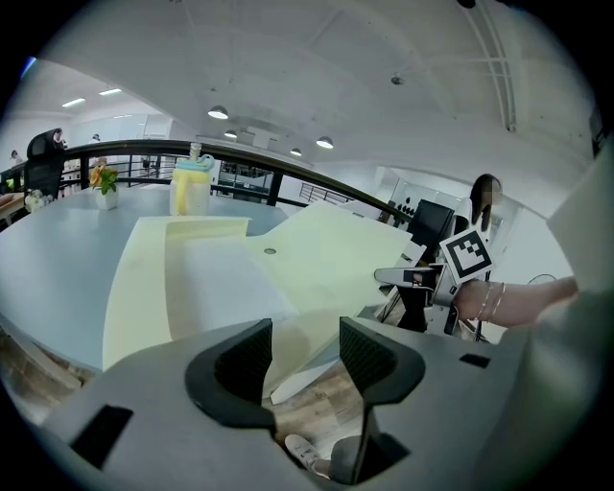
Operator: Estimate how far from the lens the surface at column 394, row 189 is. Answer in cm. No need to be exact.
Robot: I'd say 446cm.
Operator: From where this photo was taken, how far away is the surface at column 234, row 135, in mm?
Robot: About 4636mm.
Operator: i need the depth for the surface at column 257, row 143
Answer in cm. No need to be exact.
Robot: Depth: 510cm.
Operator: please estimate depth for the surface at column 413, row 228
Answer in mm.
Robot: I'd estimate 1260mm.
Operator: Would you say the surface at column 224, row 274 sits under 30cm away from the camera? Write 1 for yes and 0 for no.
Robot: 1
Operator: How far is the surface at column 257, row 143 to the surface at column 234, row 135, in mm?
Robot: Looks like 1003mm.
